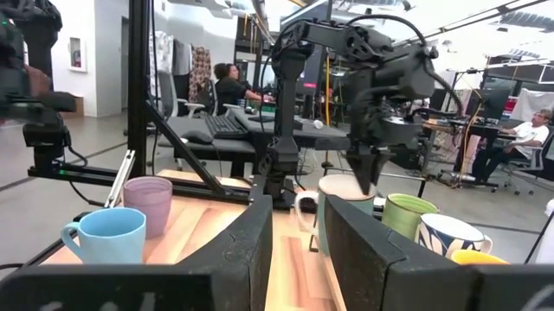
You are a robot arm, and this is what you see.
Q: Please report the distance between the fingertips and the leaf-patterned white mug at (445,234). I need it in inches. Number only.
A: 14.6
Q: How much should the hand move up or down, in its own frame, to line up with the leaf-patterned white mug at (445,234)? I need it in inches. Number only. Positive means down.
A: 7.2
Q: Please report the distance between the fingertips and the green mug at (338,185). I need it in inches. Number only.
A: 16.5
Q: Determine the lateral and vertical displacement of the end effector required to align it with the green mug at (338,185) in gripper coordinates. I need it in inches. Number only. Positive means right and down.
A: (4.1, 6.8)
